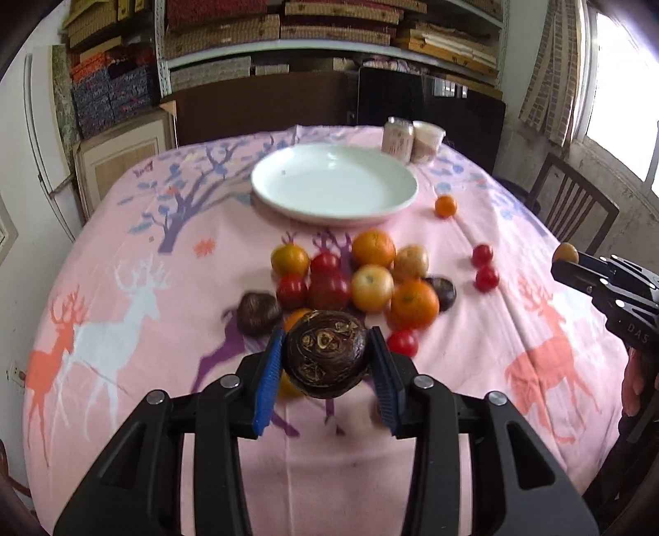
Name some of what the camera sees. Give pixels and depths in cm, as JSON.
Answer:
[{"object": "dark brown fruit", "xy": [326, 359], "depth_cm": 10.1}, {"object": "pink tablecloth", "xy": [124, 231], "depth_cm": 30.6}, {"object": "white plate", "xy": [335, 184], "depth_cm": 40.1}]

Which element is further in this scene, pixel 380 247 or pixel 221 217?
pixel 221 217

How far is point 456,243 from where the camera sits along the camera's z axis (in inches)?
12.60

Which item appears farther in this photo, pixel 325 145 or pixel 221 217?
pixel 325 145

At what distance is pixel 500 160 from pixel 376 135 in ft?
4.289

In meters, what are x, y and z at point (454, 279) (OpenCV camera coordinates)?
(0.152, 0.009, 0.272)

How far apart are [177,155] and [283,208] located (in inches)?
16.65

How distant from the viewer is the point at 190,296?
241 millimetres

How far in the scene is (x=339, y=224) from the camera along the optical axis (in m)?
0.303

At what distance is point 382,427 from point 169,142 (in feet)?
4.182

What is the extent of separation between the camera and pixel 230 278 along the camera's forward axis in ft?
0.854

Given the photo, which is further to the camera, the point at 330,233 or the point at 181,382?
the point at 330,233

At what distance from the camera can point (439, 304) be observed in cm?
22.9

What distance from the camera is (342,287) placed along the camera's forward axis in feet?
0.718

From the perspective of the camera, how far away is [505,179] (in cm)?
126.0

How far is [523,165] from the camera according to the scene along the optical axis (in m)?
1.155

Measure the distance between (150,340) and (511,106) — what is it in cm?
193.8

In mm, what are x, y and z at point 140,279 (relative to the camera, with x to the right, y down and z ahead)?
(-225, 9, 248)
